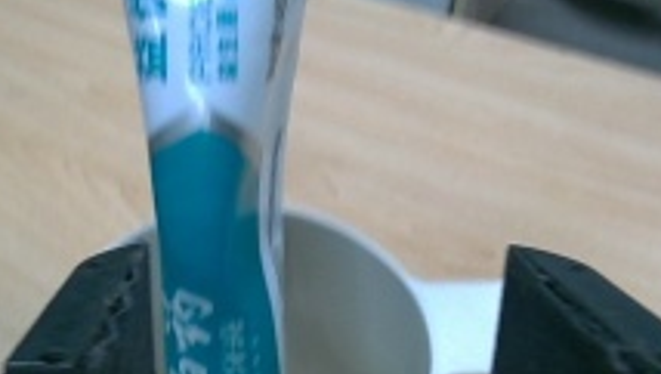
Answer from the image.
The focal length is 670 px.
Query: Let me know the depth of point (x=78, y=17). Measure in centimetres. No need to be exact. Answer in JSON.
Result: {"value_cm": 43}
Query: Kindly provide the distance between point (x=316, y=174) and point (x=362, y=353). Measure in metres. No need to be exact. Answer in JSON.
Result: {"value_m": 0.16}
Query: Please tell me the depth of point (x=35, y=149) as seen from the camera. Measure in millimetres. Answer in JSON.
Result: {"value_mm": 321}
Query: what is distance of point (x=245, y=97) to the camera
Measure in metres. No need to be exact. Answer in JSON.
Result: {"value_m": 0.12}
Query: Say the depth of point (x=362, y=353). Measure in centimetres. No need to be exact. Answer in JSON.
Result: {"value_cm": 16}
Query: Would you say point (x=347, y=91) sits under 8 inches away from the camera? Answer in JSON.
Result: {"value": false}
